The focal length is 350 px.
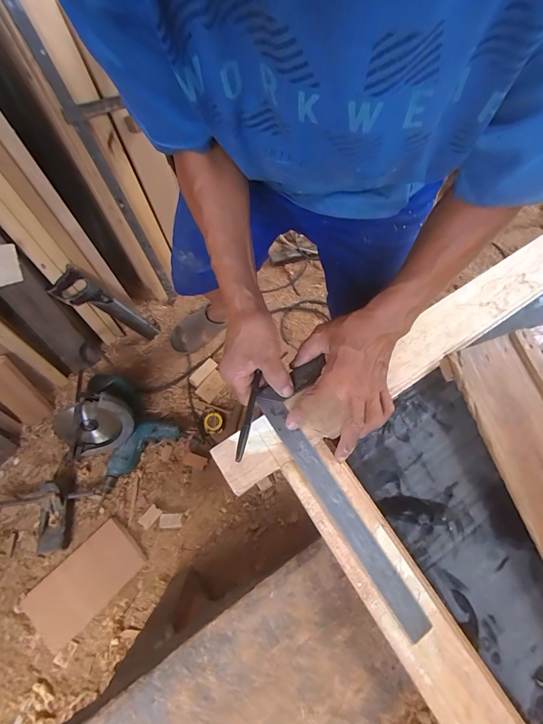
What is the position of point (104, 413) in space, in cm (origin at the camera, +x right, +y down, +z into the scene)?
(-44.8, 13.9, 93.8)

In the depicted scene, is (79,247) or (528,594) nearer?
(528,594)

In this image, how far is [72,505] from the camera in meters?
0.93

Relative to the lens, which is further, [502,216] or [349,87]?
[502,216]

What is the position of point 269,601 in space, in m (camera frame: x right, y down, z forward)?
(-0.002, 0.266, 0.389)

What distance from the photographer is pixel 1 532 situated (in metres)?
0.89

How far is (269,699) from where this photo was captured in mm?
361

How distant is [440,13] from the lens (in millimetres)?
202

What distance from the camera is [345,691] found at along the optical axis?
367mm

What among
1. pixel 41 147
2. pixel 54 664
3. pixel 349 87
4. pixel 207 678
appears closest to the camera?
pixel 349 87

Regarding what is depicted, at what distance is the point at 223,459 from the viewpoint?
15.94 inches

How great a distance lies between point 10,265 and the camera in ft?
2.72

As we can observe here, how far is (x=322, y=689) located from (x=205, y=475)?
686 millimetres

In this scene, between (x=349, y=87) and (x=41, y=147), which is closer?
(x=349, y=87)

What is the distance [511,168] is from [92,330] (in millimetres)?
1071

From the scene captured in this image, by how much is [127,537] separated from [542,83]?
109.7cm

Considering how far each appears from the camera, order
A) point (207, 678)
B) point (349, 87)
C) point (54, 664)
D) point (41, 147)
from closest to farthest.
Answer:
1. point (349, 87)
2. point (207, 678)
3. point (54, 664)
4. point (41, 147)

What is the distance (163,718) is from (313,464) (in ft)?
0.96

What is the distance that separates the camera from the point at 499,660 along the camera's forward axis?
1.194 feet

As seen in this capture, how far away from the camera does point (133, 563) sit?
89.7 cm

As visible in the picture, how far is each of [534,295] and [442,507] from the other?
1.077 feet

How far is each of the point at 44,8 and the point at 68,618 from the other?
1365 mm

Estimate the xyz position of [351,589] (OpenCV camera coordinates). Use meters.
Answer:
(0.091, 0.259, 0.398)
